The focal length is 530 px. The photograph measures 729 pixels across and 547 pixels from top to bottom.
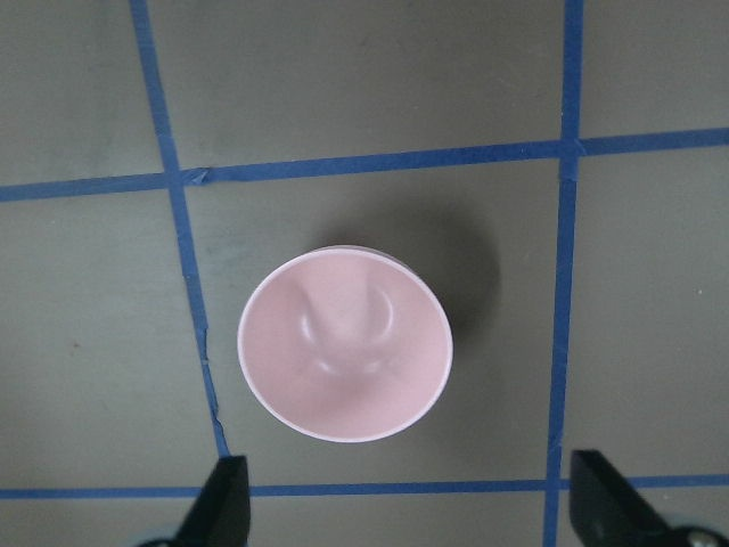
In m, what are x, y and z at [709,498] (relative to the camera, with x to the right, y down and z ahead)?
(0.245, 0.159, 0.375)

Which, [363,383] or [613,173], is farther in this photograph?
[363,383]

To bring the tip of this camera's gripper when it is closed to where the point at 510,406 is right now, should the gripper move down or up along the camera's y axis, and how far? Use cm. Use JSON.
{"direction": "down", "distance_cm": 3.1}

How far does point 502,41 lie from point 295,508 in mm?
351

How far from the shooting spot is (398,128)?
0.305m

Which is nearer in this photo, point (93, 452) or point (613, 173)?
point (613, 173)

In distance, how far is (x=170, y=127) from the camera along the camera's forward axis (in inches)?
12.31

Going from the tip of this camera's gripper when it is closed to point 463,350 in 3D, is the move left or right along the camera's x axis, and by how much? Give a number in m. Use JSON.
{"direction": "right", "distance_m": 0.052}

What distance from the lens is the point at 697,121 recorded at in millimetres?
293

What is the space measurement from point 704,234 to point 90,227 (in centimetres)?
37.8

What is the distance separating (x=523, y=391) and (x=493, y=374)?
2.4 centimetres

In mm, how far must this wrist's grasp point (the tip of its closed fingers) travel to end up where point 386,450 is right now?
231

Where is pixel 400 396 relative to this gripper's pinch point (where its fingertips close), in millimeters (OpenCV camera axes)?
(9, 16, 163)

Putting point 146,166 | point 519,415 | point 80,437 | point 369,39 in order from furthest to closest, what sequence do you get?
point 80,437, point 519,415, point 146,166, point 369,39

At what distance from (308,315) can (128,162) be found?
0.474 ft

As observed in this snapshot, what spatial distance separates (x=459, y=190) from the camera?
31.4 centimetres

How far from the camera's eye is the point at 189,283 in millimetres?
346

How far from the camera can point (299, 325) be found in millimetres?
341

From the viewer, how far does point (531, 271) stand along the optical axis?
328mm

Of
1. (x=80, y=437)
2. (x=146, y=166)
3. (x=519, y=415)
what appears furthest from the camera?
(x=80, y=437)

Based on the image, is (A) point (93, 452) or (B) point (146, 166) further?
(A) point (93, 452)

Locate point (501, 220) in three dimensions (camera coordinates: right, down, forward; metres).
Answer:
(0.082, -0.033, 0.318)

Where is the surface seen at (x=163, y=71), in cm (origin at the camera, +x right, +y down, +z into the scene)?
(-11.6, -11.7, 30.2)

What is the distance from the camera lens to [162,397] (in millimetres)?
377

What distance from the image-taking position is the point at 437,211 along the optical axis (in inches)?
12.58

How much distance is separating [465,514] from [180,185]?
308mm

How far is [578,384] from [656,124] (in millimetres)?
168
